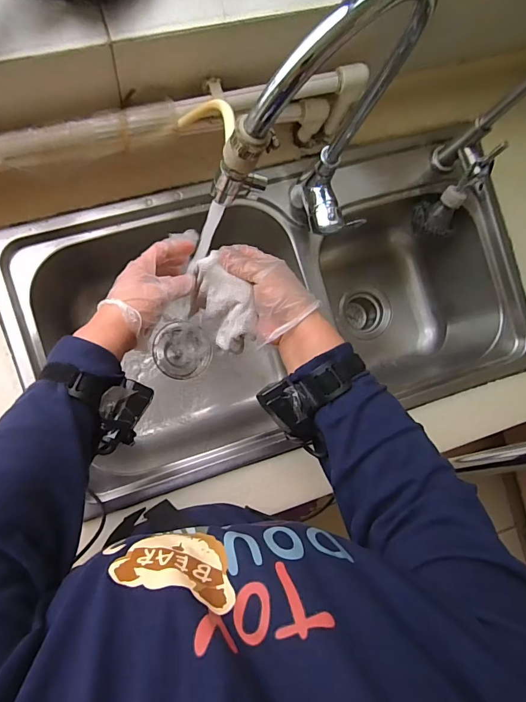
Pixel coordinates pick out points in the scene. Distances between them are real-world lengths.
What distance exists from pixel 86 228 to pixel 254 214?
24.2 cm

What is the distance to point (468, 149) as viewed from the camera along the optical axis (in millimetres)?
621

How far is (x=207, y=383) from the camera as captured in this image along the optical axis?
2.433ft

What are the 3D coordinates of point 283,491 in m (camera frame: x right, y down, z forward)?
(0.027, 0.207, 0.551)

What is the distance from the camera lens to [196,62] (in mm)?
463

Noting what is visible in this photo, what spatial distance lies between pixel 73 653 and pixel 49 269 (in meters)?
0.477

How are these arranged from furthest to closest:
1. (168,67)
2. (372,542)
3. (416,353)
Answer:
(416,353) > (168,67) > (372,542)

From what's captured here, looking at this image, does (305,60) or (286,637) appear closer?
(286,637)

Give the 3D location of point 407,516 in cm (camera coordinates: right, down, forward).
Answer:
(12.3, 14.5, 33.6)

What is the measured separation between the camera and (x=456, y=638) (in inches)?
8.76

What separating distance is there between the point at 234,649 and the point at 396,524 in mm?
185

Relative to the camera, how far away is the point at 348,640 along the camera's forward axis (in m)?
0.218

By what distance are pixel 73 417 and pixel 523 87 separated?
0.631m

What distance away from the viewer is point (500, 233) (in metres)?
0.684

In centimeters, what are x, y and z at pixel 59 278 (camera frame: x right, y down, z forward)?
(-29.4, -10.0, 54.5)

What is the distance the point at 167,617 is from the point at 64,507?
145 millimetres

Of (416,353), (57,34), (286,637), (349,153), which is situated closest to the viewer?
(286,637)

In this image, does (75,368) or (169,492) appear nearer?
(75,368)

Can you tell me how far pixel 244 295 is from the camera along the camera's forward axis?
0.435 meters

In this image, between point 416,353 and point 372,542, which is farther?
point 416,353

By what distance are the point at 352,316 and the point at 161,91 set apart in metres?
0.546

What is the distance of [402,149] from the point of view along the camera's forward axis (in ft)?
2.304

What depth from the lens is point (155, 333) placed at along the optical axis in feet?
2.399
